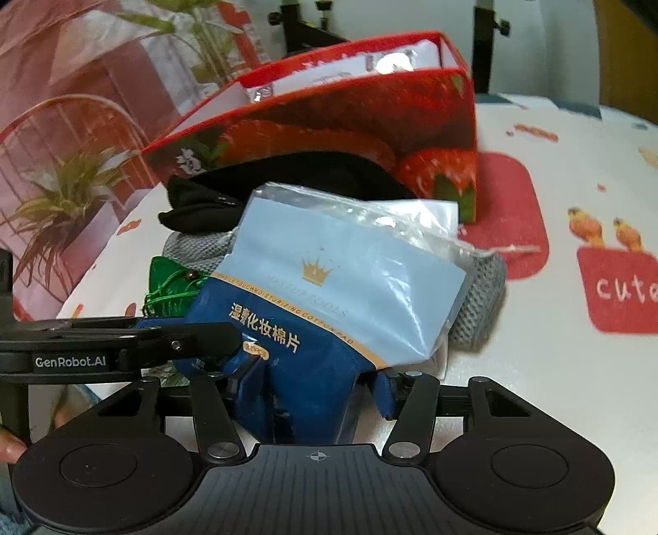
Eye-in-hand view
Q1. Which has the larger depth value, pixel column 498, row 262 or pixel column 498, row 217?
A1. Pixel column 498, row 217

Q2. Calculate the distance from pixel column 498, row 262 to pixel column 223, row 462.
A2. 18.0 cm

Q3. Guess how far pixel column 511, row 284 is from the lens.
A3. 18.2 cm

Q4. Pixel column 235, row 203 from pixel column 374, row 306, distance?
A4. 15.2 cm

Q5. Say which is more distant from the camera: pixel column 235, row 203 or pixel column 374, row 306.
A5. Pixel column 235, row 203

